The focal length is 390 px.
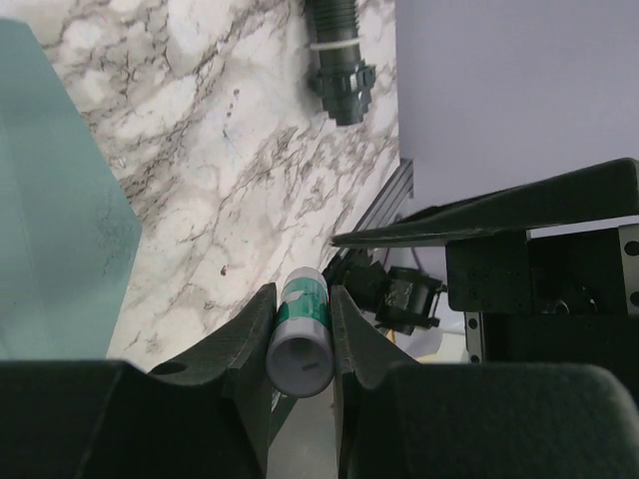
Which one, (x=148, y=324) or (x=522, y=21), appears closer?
(x=148, y=324)

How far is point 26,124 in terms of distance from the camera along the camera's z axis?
0.656ft

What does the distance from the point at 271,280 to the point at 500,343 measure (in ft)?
0.899

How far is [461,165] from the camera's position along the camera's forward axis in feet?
2.366

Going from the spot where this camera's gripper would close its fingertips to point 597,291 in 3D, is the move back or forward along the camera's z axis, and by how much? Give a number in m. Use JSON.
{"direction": "forward", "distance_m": 0.021}

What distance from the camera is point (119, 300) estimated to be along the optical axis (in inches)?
10.44

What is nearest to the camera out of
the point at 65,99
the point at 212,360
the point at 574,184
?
the point at 212,360

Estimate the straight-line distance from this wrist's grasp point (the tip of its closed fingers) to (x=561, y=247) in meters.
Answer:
0.125

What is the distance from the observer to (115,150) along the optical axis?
24.5 cm

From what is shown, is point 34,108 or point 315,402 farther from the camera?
point 315,402

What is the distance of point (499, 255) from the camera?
197 mm

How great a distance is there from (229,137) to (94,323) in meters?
0.177

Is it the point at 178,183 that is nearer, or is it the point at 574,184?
the point at 574,184

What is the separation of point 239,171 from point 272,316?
0.258 meters

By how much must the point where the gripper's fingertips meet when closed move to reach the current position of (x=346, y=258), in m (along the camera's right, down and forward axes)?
(0.043, 0.003, 0.444)

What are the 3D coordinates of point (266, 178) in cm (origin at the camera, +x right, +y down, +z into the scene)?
(-5.6, -6.6, 38.9)

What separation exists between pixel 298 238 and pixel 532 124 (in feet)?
1.421

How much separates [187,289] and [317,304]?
0.224 meters

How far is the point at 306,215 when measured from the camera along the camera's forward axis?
47.2 cm

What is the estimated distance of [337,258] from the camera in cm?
58.1

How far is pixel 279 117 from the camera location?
38.6 cm

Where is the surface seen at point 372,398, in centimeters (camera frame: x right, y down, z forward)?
(0.5, 1.5, 3.8)

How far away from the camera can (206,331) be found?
35.8cm

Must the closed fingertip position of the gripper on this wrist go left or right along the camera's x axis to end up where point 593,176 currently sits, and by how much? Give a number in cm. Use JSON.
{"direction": "right", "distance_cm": 11.1}

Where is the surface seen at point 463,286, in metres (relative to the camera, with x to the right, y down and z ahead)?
(0.077, 0.023, 0.214)

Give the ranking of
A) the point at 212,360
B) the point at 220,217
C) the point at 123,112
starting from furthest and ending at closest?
the point at 220,217, the point at 123,112, the point at 212,360

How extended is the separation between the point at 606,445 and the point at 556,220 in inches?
5.88
